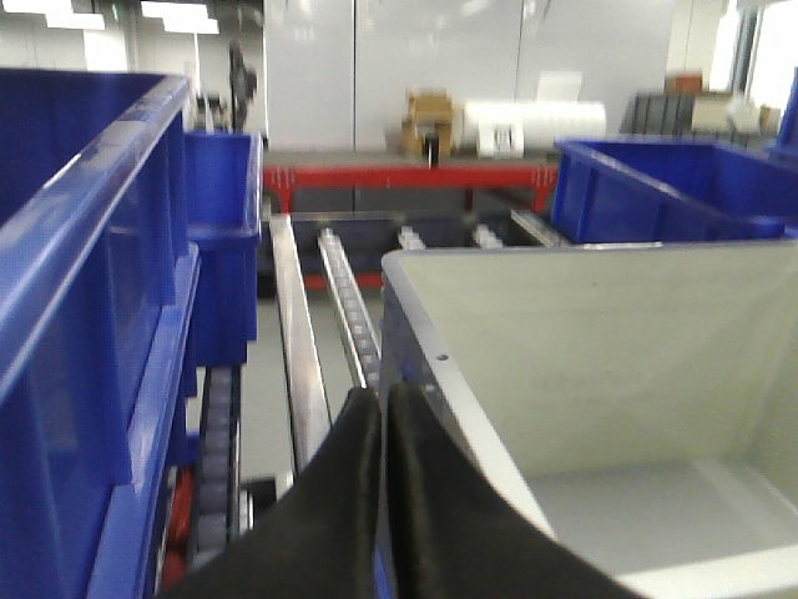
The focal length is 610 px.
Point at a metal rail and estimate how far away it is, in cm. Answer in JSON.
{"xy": [358, 337], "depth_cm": 78.9}
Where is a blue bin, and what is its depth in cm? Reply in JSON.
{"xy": [222, 161], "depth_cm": 84.0}
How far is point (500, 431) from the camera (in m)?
0.522
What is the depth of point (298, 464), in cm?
47.2
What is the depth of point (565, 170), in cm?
116.3
